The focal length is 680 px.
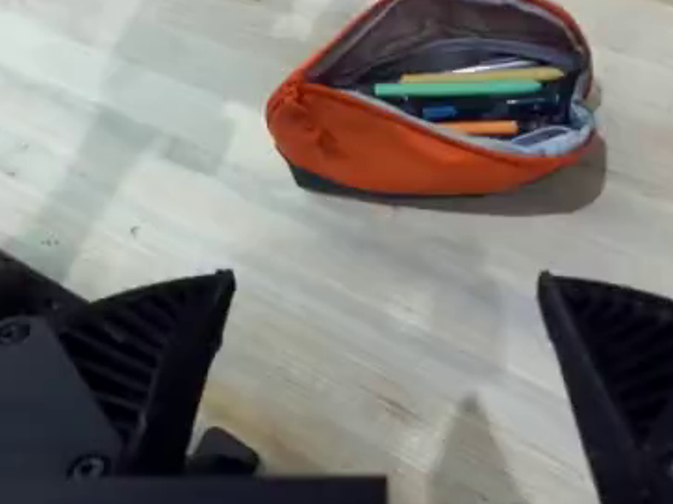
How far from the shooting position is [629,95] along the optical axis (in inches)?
17.92

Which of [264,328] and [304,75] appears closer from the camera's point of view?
[304,75]

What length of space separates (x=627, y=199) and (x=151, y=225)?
364mm

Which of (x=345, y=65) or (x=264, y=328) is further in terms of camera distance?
(x=264, y=328)

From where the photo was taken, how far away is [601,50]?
0.469 metres

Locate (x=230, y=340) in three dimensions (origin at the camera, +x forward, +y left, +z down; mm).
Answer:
(511, 78, 65)

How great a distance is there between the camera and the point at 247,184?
0.540 meters

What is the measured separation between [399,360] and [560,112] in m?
0.199

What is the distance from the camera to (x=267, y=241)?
20.51 inches

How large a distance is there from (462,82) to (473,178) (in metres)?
0.079

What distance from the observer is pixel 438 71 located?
474 millimetres

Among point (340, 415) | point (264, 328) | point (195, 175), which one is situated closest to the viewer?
point (340, 415)

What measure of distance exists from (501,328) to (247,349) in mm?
185

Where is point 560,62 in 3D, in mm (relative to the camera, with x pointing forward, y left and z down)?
(437, -149, -126)

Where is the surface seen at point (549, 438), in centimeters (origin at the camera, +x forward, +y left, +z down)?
(42.1, -13.4, 11.7)

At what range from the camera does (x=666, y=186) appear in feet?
1.421

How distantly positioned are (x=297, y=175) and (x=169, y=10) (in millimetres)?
225

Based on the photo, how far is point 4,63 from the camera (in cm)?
66.0

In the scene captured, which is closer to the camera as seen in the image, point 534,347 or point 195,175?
point 534,347

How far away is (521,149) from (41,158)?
43.5 cm

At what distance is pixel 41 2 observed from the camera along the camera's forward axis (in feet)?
2.179

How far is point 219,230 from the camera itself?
21.16 inches

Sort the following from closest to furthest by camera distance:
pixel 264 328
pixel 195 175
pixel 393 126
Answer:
1. pixel 393 126
2. pixel 264 328
3. pixel 195 175
